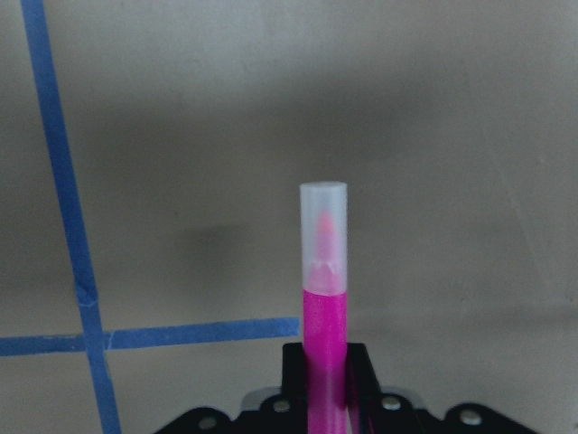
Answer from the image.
How much farther the spot at pixel (379, 298) is than the spot at pixel (305, 187) from the camera: 5.7 cm.
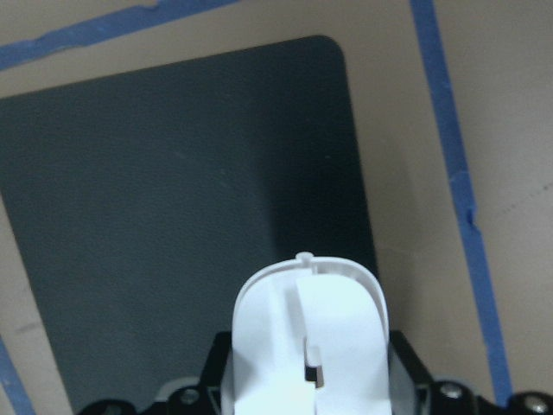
How much farther the spot at pixel (67, 130) is than the spot at pixel (340, 277) from the camera: 4.5 cm.
